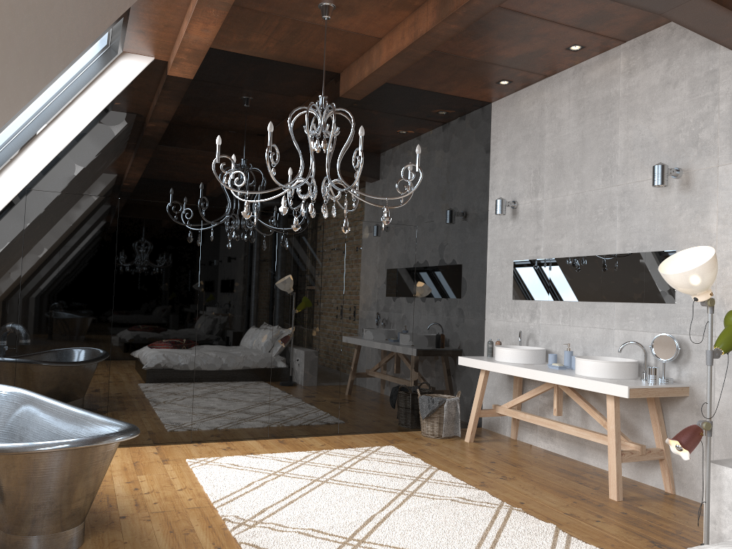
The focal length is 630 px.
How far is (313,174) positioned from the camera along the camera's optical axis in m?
4.66

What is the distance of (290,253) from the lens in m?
5.69

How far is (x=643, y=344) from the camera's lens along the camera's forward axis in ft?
15.4

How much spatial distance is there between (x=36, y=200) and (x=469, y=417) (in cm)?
439

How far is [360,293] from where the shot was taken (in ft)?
19.5

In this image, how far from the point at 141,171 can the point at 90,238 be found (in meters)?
0.67

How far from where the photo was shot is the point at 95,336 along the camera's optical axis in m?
5.01

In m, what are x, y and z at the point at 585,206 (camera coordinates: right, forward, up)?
(1.84, 5.30, 0.57)

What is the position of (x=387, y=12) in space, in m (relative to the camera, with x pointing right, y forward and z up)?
(0.15, 4.64, 1.92)

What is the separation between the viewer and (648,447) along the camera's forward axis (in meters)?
4.60

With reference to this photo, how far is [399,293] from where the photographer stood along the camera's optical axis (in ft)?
20.1

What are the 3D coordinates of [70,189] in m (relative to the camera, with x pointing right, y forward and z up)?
(-2.31, 4.96, 0.66)

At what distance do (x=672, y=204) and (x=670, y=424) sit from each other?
156 centimetres

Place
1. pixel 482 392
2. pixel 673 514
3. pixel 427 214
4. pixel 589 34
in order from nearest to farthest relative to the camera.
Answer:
pixel 673 514
pixel 589 34
pixel 482 392
pixel 427 214

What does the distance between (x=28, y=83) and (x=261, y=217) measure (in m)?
2.70

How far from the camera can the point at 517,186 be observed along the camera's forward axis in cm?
615

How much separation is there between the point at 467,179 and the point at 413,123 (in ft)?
2.63

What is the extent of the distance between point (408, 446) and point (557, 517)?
6.18 feet

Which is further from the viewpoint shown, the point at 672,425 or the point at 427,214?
the point at 427,214

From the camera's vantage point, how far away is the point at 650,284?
15.3 feet

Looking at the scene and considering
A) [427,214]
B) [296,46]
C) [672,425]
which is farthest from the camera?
[427,214]

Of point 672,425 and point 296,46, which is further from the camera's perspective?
point 296,46

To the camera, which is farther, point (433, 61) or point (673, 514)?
point (433, 61)
